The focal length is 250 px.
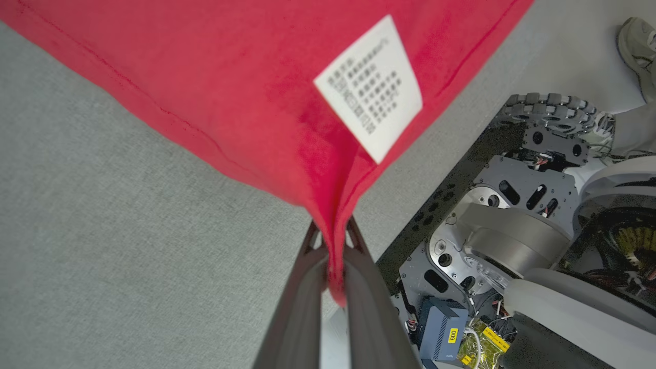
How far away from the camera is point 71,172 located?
0.535 ft

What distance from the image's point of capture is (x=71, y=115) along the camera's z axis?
0.160 m

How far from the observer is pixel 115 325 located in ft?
0.589

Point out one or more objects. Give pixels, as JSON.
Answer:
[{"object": "shoe", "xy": [638, 46]}, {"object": "white care label", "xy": [369, 87]}]

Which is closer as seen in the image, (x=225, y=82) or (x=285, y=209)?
(x=225, y=82)

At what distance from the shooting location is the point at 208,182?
17.8cm

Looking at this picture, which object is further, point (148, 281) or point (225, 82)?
point (148, 281)

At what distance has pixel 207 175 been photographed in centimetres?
17.7

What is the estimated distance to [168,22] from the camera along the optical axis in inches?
5.85

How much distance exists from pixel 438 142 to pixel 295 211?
0.468ft

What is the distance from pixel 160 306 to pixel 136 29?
0.189 metres

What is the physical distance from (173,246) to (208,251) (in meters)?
0.024

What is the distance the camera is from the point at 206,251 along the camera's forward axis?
18.4cm

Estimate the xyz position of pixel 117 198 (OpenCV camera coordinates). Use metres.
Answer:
(-0.146, 0.001, 0.169)

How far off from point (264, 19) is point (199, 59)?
48 millimetres

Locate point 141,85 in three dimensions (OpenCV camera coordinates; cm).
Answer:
(-12.1, -7.2, 15.7)

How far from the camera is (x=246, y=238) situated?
18.8 cm
